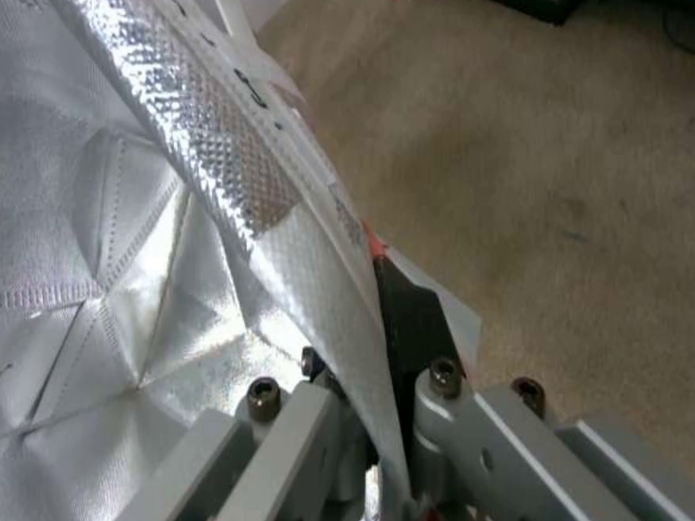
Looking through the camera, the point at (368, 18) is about 120 centimeters away.
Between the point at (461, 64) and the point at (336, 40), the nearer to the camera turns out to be the point at (461, 64).
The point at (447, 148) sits 89 centimeters from the camera.
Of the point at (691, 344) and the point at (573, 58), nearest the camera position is the point at (691, 344).
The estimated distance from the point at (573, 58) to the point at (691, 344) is 53 centimeters.
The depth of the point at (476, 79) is 95 centimeters.
